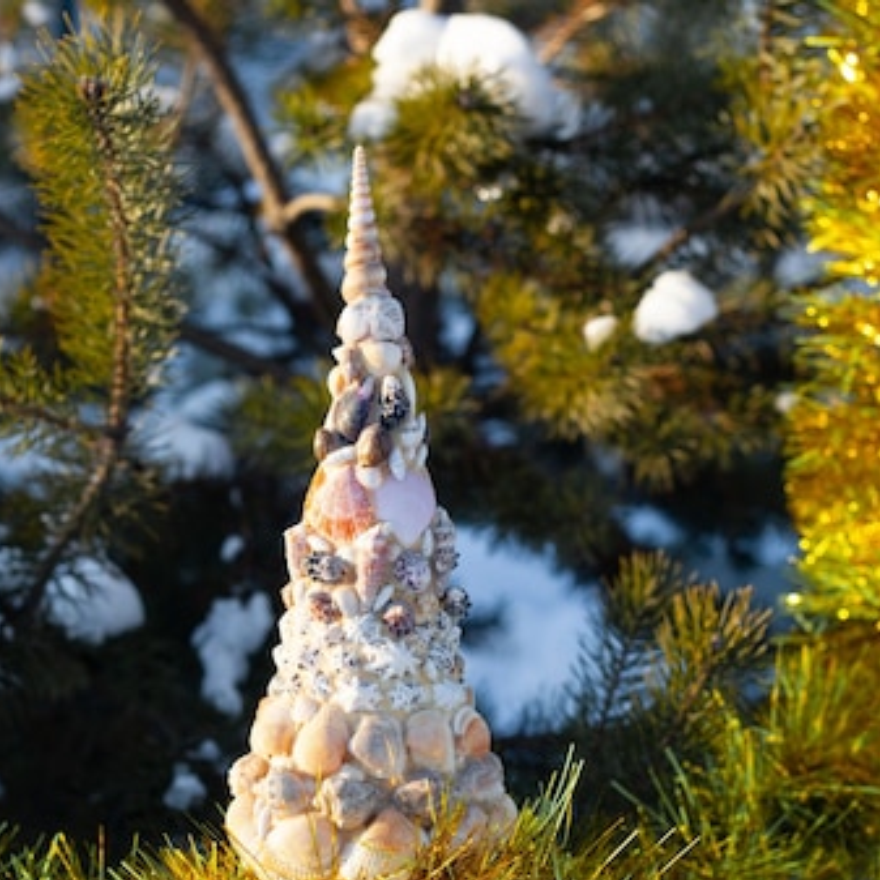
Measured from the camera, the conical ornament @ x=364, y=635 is 84.8 centimeters away.
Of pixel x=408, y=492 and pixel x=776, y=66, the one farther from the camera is pixel x=776, y=66.
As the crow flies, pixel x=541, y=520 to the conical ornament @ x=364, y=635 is 32.7 centimeters.
